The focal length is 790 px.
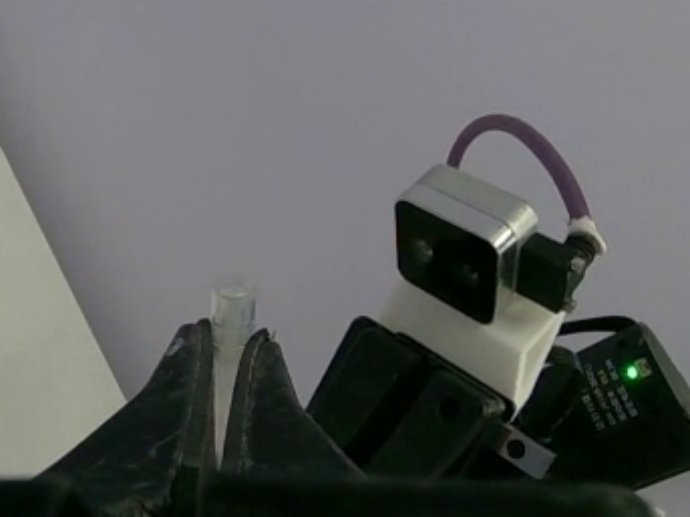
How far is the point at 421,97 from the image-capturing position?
0.769 m

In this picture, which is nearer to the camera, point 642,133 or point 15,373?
point 15,373

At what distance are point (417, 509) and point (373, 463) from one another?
228 millimetres

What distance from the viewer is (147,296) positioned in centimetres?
84.2

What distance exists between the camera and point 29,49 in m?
0.803

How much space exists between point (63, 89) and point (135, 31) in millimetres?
101

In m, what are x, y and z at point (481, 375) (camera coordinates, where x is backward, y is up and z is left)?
(-0.268, -0.039, -0.045)

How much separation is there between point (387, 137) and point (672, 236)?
28.0cm

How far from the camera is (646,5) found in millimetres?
727

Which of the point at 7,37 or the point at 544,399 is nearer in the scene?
the point at 544,399

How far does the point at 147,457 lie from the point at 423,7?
2.372 ft

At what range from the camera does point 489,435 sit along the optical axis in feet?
0.837

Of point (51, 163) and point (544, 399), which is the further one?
point (51, 163)

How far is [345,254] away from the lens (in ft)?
2.654

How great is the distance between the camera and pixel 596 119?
752mm

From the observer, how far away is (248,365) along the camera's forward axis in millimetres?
120

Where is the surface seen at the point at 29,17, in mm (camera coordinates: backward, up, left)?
(-796, 253, 330)

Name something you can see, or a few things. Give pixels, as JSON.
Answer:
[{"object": "small clear cap", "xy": [228, 308]}]
